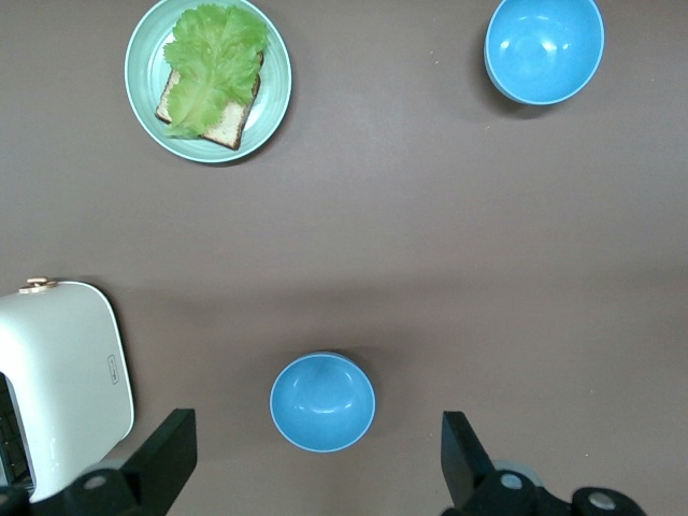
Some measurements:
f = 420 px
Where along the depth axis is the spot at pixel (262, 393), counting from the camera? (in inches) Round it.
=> ~23 in.
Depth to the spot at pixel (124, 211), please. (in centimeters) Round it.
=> ~54 cm.
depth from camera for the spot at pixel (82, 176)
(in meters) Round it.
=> ~0.54 m.
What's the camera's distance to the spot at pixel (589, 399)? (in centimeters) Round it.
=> ~59 cm.
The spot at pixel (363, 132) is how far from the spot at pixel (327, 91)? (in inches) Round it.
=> ~3 in.
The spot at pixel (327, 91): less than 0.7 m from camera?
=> Yes.
